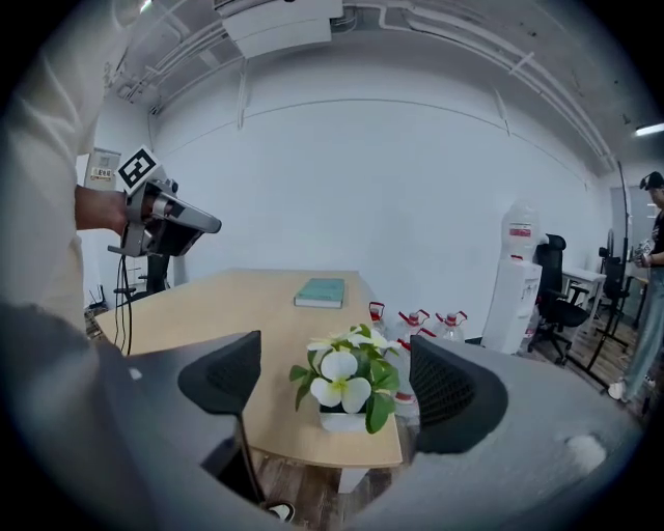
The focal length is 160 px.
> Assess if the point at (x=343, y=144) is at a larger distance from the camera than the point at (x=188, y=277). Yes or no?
No
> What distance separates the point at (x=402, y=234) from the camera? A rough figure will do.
101 centimeters
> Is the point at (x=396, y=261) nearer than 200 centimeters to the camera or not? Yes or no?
Yes
